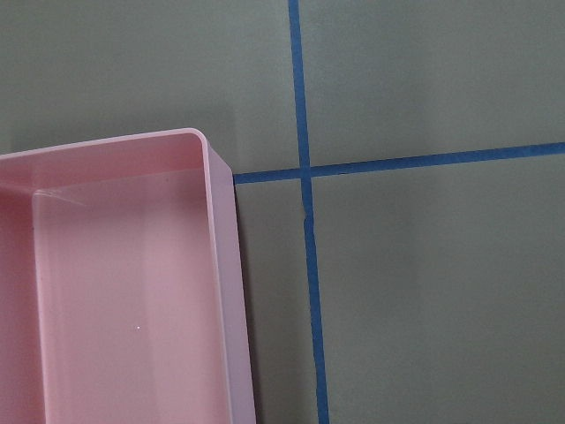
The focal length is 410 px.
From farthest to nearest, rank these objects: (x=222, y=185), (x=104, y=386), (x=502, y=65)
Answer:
(x=104, y=386) > (x=502, y=65) > (x=222, y=185)

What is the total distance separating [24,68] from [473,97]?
475mm

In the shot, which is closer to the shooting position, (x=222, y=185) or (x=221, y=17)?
(x=222, y=185)

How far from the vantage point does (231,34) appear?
421mm

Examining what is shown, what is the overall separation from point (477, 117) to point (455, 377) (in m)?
0.241

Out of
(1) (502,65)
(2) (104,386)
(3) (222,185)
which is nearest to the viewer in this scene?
(3) (222,185)

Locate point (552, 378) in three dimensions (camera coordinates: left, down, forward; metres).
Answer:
(-0.239, 0.149, 0.361)

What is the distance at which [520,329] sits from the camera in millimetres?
367

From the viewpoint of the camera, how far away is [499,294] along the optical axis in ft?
1.217

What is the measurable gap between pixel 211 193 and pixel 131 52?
0.748 feet

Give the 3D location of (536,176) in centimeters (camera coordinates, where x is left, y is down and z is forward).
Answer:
(-23.1, -3.1, 37.2)

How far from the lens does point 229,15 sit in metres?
0.422

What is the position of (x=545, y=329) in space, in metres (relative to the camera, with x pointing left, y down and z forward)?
(-0.234, 0.106, 0.364)

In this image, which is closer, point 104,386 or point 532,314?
point 532,314

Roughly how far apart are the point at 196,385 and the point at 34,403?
6.63 inches

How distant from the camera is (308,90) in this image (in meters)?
0.406

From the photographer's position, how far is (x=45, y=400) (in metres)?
0.421

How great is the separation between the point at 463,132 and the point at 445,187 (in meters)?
0.055

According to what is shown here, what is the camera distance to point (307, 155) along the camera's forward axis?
1.320 feet

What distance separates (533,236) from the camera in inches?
14.56

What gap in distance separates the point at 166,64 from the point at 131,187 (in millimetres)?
134

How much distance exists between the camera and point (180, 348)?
1.330 feet

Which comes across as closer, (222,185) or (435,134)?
(222,185)
